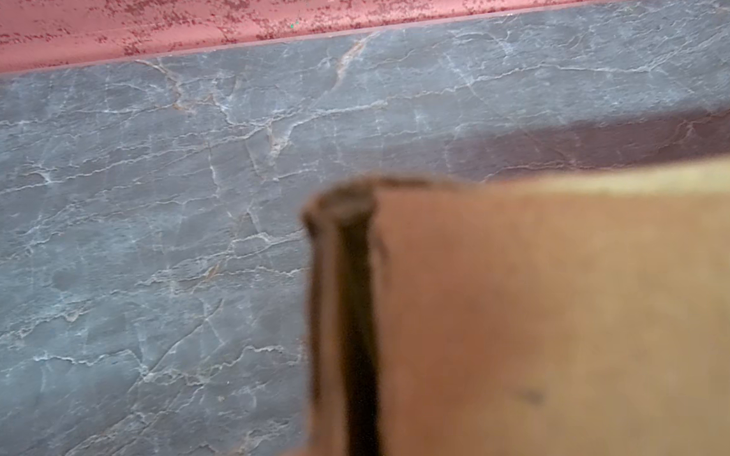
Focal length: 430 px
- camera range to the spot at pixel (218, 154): 26.8 centimetres
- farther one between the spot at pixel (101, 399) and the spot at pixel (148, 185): the spot at pixel (148, 185)
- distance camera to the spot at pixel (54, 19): 33.9 centimetres
